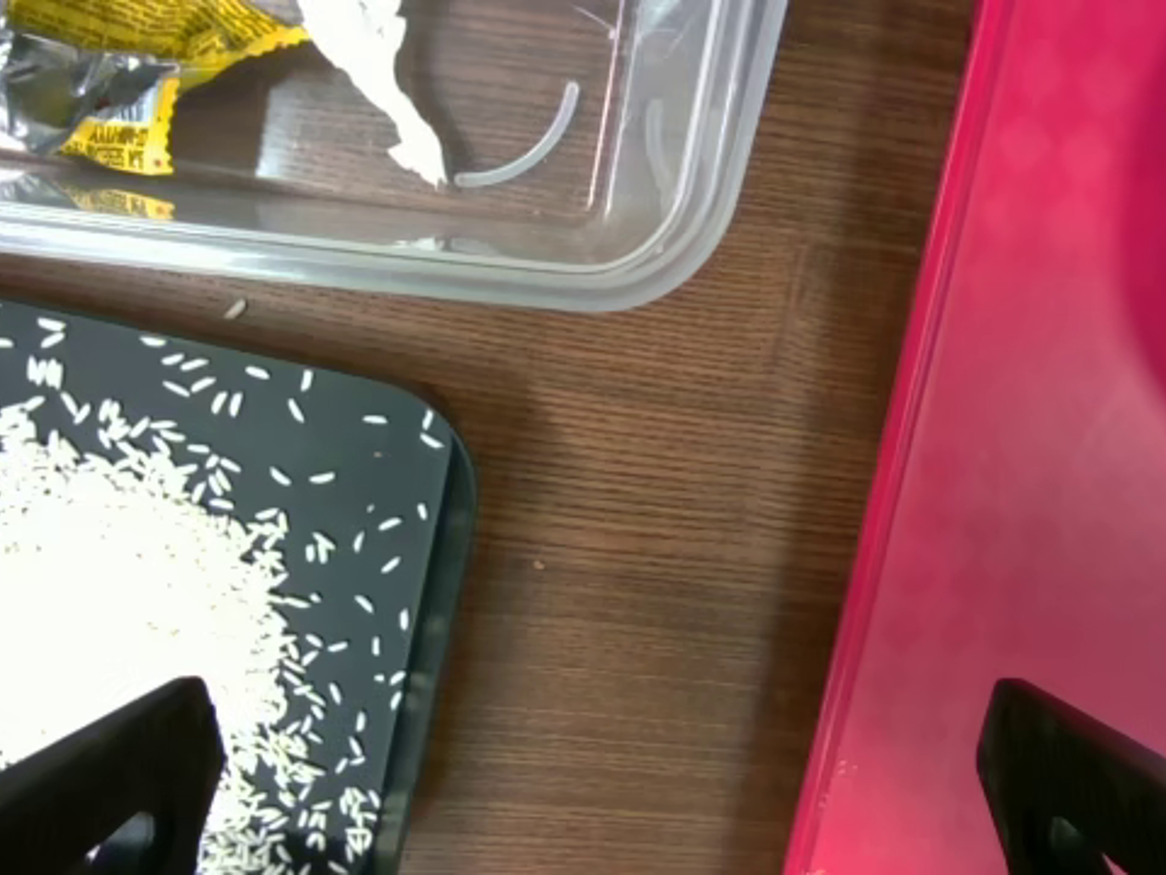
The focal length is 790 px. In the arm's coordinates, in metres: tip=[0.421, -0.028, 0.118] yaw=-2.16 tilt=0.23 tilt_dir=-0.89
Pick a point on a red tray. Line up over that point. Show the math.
Red tray: pixel (1116, 557)
Going straight down, the gripper lands at: (570, 455)
Error right in the image ≈ 0.168 m
Error up in the image ≈ -0.034 m
Image right, in the arm's axes = (cos(yaw), sin(yaw)) = (cos(-2.16), sin(-2.16)) = (-0.556, -0.831)
Image up, in the arm's axes = (-sin(yaw), cos(yaw)) = (0.831, -0.556)
Move = error right · image right + error up · image up = 0.168 · (-0.556, -0.831) + (-0.034) · (0.831, -0.556) = (-0.122, -0.121) m
Goal = tip + move = (0.421, -0.028) + (-0.122, -0.121) = (0.299, -0.149) m
Length of the move = √((-0.122)² + (-0.121)²) = 0.172 m
Lined up before moving (within 0.02 m)? 0.172 ≥ 0.02, so no
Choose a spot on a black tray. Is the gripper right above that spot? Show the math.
Black tray: pixel (402, 460)
Going straight down, the gripper lands at: (570, 455)
Error right in the image ≈ -0.045 m
Error up in the image ≈ 0.000 m
Image right, in the arm's axes = (cos(yaw), sin(yaw)) = (cos(-2.16), sin(-2.16)) = (-0.556, -0.831)
Image up, in the arm's axes = (-sin(yaw), cos(yaw)) = (0.831, -0.556)
Move = error right · image right + error up · image up = -0.045 · (-0.556, -0.831) + 0.000 · (0.831, -0.556) = (0.025, 0.037) m
Goal = tip + move = (0.421, -0.028) + (0.025, 0.037) = (0.446, 0.009) m
Length of the move = √(0.025² + 0.037²) = 0.045 m
Lined up (within 0.02 m)? 0.045 ≥ 0.02, so no
